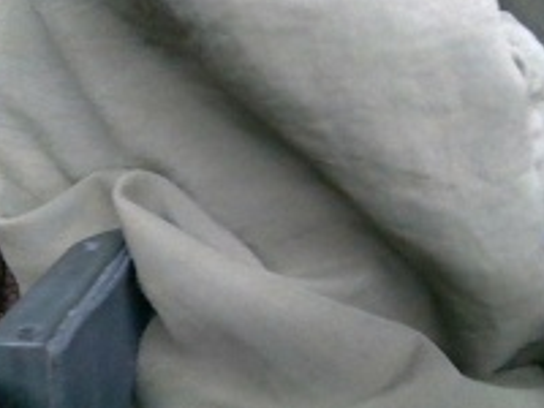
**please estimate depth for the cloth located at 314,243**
0.084 metres.

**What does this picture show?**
A close-up of rumpled, pale grey-beige fabric, with a dark blue-grey, hard-edged piece at the lower left, probably part of the gripper.

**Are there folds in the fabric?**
Yes, there are several folds.

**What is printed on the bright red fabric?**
The fabric is pale grey-beige, not red, and looks plain.

